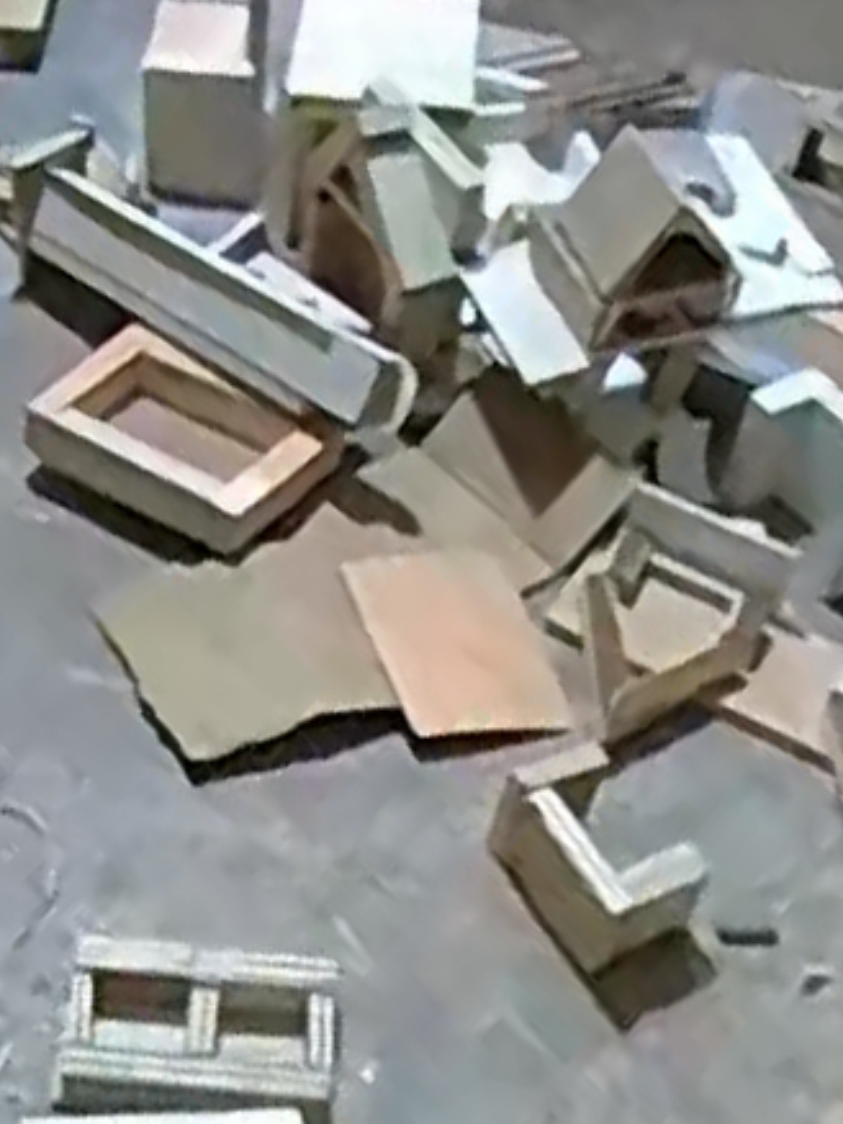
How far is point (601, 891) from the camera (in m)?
0.769
